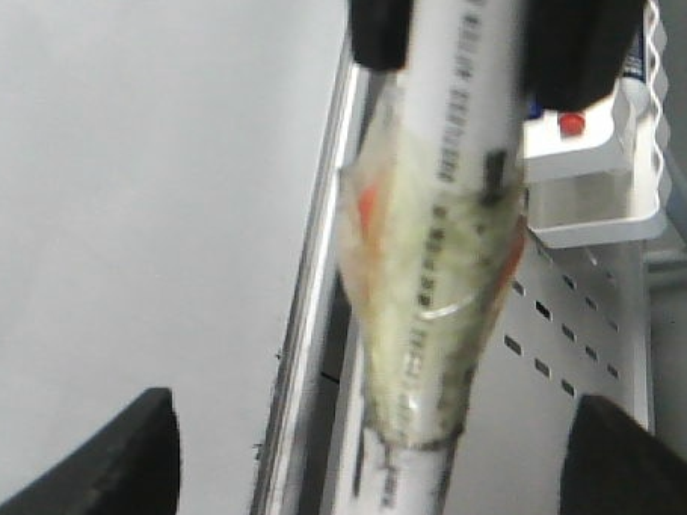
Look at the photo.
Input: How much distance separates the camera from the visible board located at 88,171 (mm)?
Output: Looks like 222 mm.
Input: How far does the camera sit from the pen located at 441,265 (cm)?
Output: Estimated at 9.0 cm.
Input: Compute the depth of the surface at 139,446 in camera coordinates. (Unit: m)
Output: Depth: 0.097 m.
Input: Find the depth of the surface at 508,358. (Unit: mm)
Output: 446 mm from the camera.
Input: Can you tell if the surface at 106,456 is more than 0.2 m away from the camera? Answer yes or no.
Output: No.
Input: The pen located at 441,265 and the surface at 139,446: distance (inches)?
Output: Around 1.8 in.
